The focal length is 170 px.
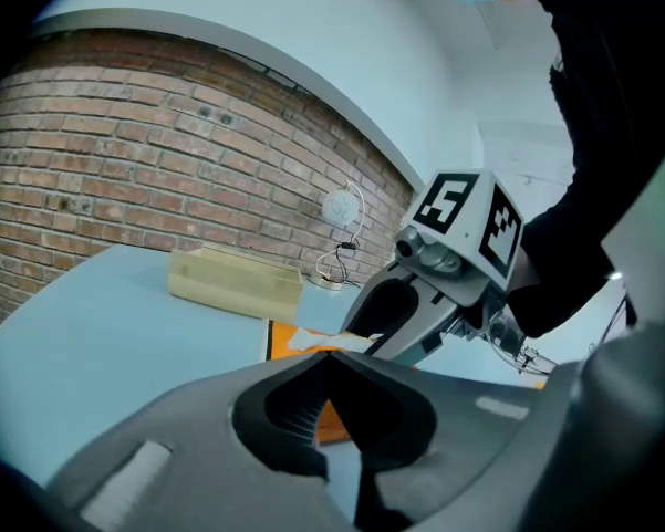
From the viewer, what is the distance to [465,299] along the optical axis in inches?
3.65

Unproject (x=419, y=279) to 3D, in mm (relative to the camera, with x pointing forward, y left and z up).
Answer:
(134, -76, -11)

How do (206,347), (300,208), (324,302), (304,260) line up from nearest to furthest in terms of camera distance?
(206,347) < (324,302) < (300,208) < (304,260)

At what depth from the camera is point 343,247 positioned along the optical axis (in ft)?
2.23

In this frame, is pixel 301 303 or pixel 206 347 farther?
pixel 301 303

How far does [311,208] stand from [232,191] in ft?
0.98

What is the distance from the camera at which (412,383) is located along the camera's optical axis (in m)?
0.06

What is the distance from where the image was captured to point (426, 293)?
120 mm

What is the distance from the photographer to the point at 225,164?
1.384 feet

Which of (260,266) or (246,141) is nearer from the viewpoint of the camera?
(260,266)

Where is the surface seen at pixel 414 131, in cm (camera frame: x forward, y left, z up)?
(68.7, -42.6, 70.7)

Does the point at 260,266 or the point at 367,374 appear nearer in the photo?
the point at 367,374

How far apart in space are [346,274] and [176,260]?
753 mm

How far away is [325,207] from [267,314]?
440mm

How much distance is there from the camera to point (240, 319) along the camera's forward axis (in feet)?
0.84

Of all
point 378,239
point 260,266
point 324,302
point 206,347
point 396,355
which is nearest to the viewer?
point 396,355

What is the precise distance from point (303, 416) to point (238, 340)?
18.0 centimetres

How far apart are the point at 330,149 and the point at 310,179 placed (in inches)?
6.48

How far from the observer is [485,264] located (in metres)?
0.08

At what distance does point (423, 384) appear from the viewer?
0.06 meters

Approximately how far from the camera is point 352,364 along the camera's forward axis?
3.28 inches

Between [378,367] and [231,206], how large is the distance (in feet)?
1.91

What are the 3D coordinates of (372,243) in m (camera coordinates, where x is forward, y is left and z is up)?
(0.946, -0.230, 0.129)
